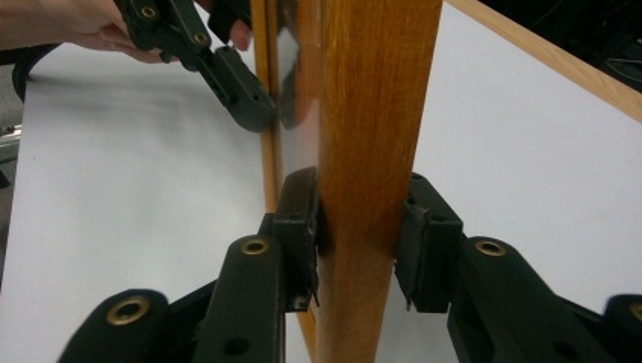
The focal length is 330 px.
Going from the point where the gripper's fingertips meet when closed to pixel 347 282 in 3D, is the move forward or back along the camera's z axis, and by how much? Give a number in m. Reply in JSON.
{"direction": "back", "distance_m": 0.023}

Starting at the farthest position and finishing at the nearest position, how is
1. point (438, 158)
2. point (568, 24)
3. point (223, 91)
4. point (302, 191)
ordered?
point (568, 24)
point (438, 158)
point (223, 91)
point (302, 191)

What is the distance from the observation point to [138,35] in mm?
146

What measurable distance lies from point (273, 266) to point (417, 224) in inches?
1.38

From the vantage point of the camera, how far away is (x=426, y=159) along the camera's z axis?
0.262 metres

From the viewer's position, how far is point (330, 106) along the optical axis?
0.232 ft

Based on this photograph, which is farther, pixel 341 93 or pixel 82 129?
pixel 82 129

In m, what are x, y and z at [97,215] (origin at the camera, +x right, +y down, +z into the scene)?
(-0.149, 0.023, 0.218)

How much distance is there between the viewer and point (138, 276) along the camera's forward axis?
19.3 centimetres

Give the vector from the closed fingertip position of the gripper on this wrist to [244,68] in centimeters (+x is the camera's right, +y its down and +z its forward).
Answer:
(-4.4, -5.9, 3.9)

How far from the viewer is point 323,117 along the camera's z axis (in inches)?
2.92

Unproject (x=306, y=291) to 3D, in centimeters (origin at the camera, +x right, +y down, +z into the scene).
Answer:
(-0.3, 2.6, 7.7)

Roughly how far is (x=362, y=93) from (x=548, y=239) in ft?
0.712

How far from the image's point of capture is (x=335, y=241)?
0.278ft

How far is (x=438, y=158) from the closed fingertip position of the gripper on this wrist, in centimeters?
17.7

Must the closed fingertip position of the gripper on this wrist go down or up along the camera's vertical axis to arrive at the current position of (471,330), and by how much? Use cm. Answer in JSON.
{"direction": "down", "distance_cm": 2.4}

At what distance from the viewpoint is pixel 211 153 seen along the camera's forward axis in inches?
10.18

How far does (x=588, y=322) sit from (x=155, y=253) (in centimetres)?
20.8

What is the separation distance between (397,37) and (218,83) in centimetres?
11.2

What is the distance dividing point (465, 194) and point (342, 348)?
175mm

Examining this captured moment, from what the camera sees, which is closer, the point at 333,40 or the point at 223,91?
the point at 333,40

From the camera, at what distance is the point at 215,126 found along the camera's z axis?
27.8cm

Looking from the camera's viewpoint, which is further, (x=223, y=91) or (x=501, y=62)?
(x=501, y=62)

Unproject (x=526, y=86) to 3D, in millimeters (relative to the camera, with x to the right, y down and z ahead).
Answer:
(210, -96, 333)

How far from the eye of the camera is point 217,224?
218mm

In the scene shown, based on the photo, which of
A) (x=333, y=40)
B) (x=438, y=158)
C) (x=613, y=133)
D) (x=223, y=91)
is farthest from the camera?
(x=613, y=133)

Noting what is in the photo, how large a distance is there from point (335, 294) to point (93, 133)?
26.9cm
